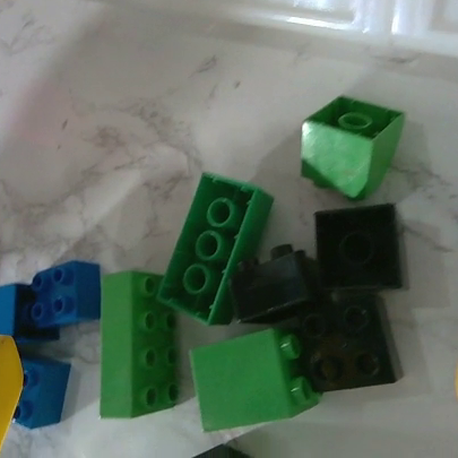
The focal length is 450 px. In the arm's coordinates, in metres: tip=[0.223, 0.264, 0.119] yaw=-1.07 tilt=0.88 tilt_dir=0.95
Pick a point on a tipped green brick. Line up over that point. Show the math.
Tipped green brick: pixel (352, 145)
Spot straight below the gripper: (346, 355)
Error right in the picture: about 0.011 m
Error up in the picture: about 0.078 m
Picture right, in the arm's axes = (cos(yaw), sin(yaw)) = (cos(-1.07), sin(-1.07)) = (0.480, -0.877)
Picture up, in the arm's axes = (-sin(yaw), cos(yaw)) = (0.877, 0.480)
Move = error right * picture right + error up * picture up = 0.011 * (0.480, -0.877) + 0.078 * (0.877, 0.480) = (0.074, 0.028) m
New position = tip + move = (0.223, 0.264) + (0.074, 0.028) = (0.297, 0.292) m
Length of the move = sqrt(0.074^2 + 0.028^2) = 0.079 m
Lined up before the move (within 0.02 m)? 0.079 >= 0.02, so no
